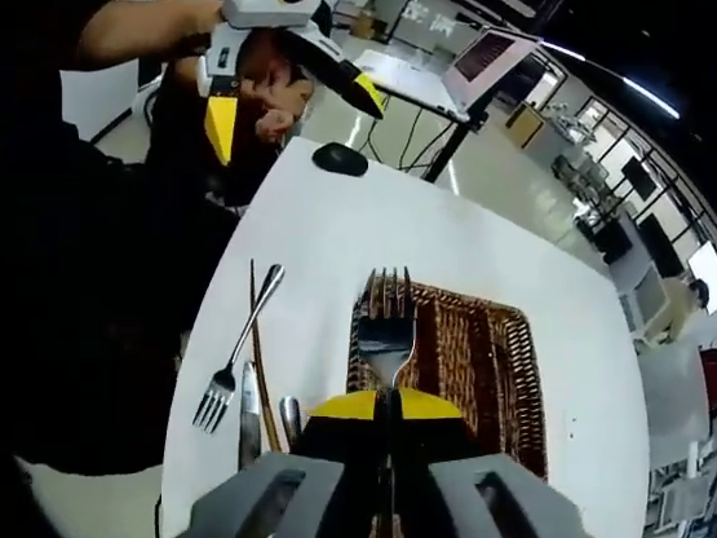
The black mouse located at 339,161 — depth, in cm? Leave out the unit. 44.9
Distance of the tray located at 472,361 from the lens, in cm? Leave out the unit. 32.3
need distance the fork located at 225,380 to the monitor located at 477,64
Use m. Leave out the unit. 0.753
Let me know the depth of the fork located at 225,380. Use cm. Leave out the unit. 23.2
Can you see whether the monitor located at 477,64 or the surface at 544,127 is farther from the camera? surface at 544,127
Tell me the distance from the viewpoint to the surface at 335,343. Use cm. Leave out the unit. 29.5
